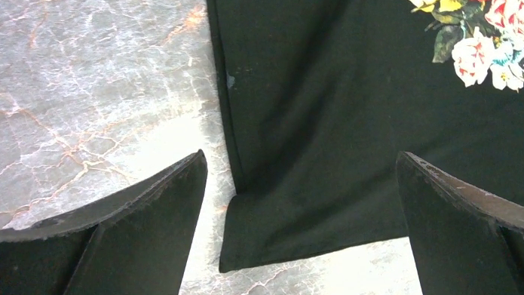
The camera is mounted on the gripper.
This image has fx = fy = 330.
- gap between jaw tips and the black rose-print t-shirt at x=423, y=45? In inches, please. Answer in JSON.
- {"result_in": 9.2}
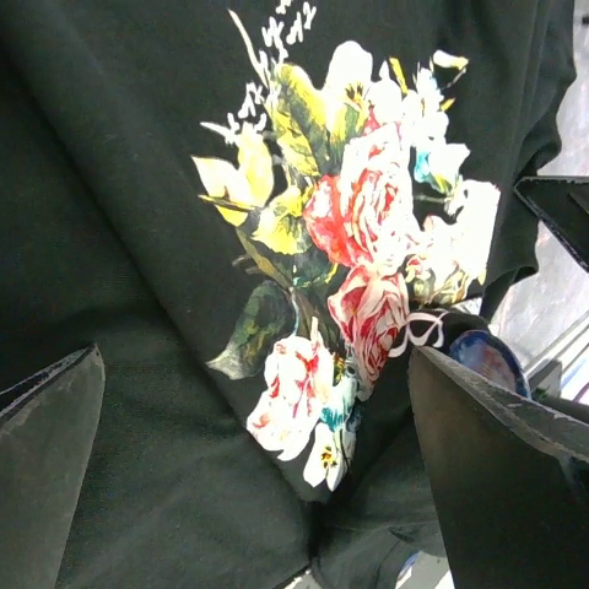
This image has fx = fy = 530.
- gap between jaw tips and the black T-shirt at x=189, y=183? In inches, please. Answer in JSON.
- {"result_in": 2.4}
